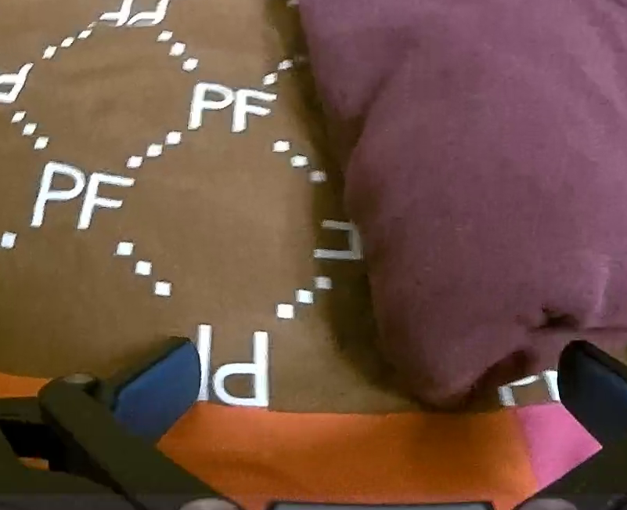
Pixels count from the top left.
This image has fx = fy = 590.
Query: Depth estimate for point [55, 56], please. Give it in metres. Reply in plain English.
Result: That's 0.217 meters.
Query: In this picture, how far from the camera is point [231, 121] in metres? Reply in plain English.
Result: The depth is 0.219 meters.
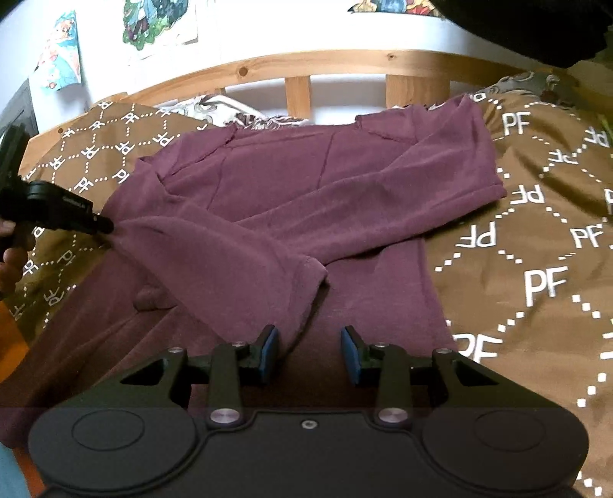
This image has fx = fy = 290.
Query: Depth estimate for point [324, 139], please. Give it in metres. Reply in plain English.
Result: That's 0.319 meters.
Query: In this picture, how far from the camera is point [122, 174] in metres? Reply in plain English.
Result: The depth is 0.381 meters.
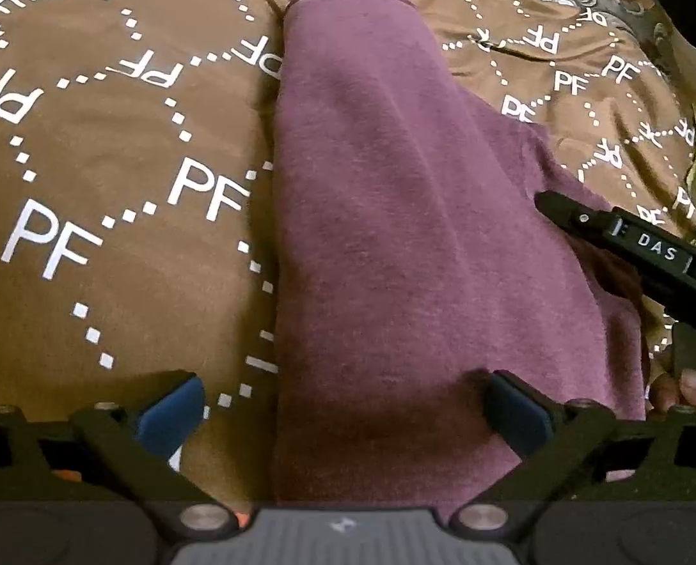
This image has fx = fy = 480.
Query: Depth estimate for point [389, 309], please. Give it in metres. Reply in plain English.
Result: That's 0.153 meters.
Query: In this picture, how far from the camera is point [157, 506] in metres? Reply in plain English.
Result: The depth is 0.063 meters.
